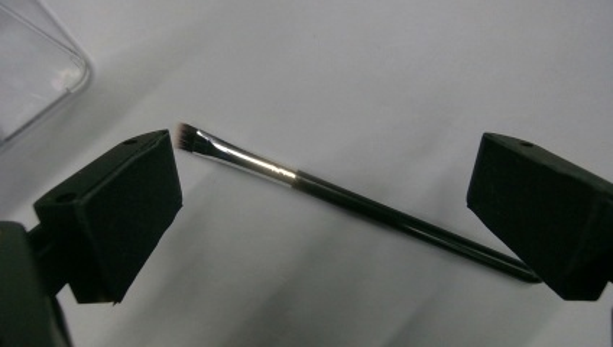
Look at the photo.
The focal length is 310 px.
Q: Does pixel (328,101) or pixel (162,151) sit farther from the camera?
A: Pixel (328,101).
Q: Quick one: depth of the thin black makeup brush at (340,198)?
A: 12.1 cm.
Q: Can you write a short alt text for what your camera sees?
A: A slim brush with a black handle and silver ferrule lies on a pale surface between two black gripper jaws.
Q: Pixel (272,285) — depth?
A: 12.0 cm.
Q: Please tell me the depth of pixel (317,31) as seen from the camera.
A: 12.9 cm.
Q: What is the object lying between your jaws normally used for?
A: It is a makeup brush, normally used for applying or blending cosmetics.
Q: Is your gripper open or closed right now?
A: My gripper is open, with its two jaws spread well apart.
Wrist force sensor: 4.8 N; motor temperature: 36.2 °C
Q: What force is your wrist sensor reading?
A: My wrist force sensor is reading 4.8 N.
